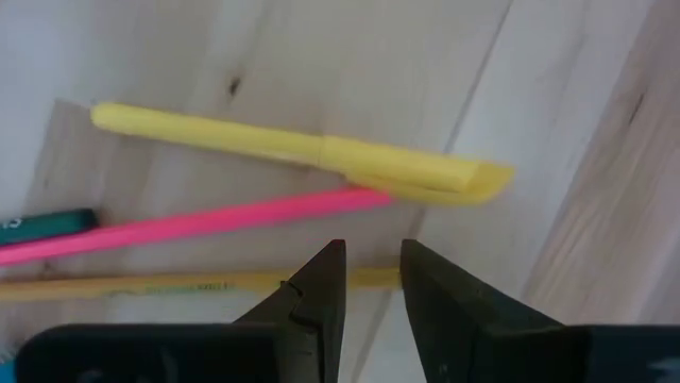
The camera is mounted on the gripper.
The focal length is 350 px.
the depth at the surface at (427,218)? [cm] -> 12 cm
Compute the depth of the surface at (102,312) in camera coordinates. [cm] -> 13 cm
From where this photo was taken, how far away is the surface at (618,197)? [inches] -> 5 in
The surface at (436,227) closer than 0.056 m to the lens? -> nope
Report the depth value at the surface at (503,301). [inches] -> 3 in
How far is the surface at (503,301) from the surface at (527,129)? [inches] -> 3 in
